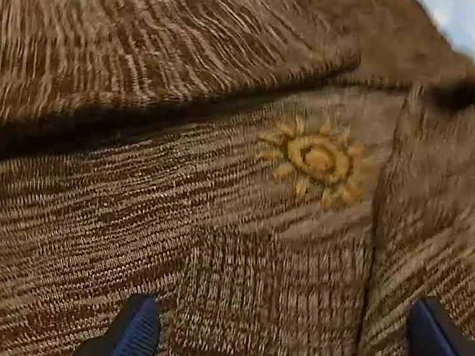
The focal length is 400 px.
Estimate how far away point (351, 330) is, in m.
0.127
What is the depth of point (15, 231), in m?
0.110
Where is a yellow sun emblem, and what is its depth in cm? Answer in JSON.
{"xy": [323, 159], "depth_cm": 17.5}
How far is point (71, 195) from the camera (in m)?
0.126
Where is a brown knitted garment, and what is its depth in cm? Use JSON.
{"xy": [261, 144], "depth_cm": 16.9}
